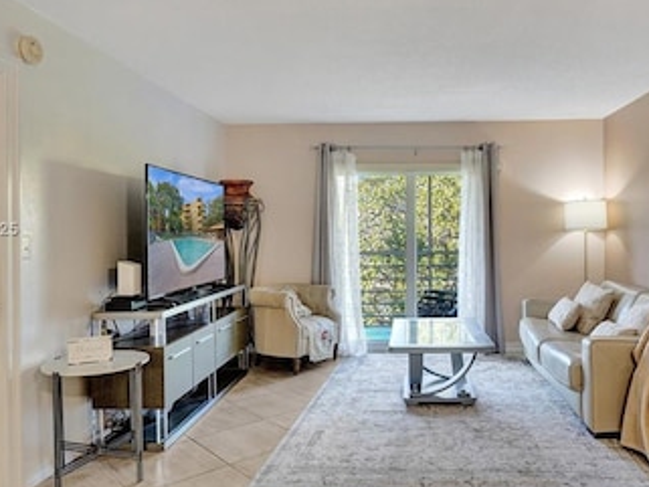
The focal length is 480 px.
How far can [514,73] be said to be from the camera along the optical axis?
10.6ft

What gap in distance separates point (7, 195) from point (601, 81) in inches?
149

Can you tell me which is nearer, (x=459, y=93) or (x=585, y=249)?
(x=459, y=93)

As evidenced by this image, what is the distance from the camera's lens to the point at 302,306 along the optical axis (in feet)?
15.7

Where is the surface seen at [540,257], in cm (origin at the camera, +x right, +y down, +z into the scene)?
(227, 15, 470)

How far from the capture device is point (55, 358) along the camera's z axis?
2.85 meters

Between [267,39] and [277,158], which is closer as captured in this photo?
[267,39]

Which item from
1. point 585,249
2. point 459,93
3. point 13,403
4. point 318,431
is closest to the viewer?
point 13,403

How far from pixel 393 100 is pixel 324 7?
1.77 metres

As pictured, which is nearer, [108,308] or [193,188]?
[108,308]

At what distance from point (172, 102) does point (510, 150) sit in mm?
3181

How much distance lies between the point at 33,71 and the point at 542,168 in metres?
4.19

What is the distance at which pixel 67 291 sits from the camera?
2996 mm

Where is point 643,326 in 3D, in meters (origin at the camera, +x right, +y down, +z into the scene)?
(2.12, 0.55, 2.88)

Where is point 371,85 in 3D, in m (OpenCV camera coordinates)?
(0.39, -1.21, 3.67)

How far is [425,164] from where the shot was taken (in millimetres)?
4939

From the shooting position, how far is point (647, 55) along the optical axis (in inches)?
109

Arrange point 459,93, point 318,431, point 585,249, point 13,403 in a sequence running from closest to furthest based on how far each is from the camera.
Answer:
point 13,403 < point 318,431 < point 459,93 < point 585,249

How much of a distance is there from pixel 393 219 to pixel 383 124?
101cm

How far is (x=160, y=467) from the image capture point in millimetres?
2878

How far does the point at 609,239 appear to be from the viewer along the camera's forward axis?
442 centimetres

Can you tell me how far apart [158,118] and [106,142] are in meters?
0.73

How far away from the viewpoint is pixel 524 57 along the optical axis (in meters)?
2.91
